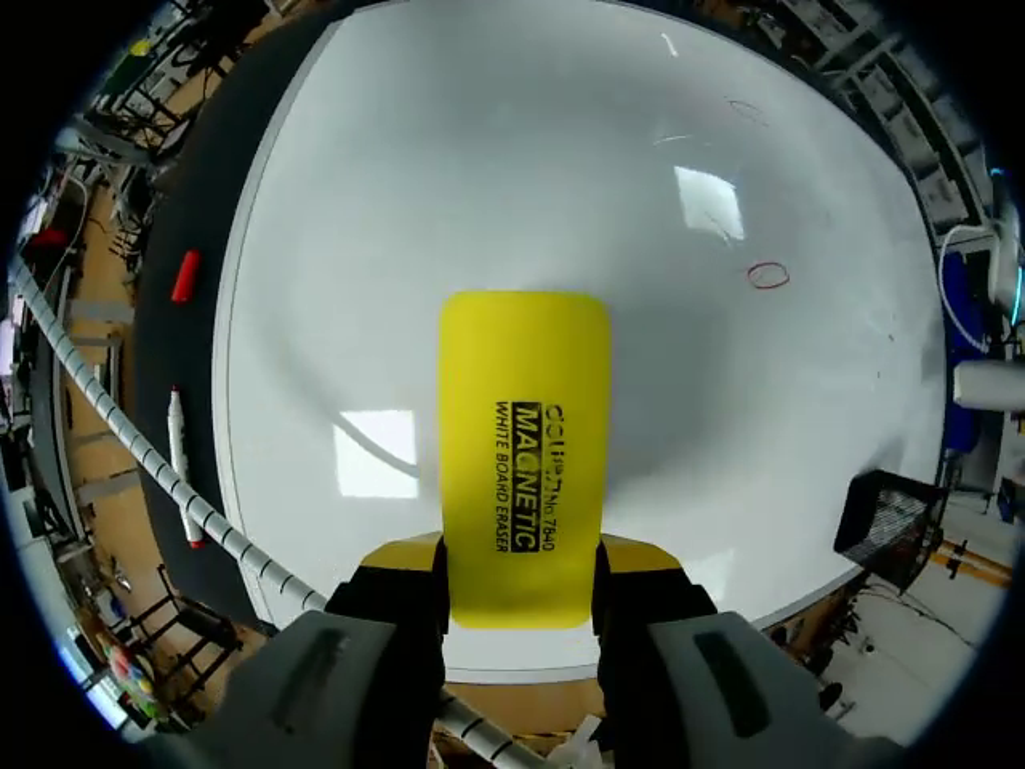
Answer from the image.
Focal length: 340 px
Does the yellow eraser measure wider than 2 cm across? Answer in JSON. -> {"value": true}
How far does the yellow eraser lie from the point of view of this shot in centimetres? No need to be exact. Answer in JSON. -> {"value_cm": 9}
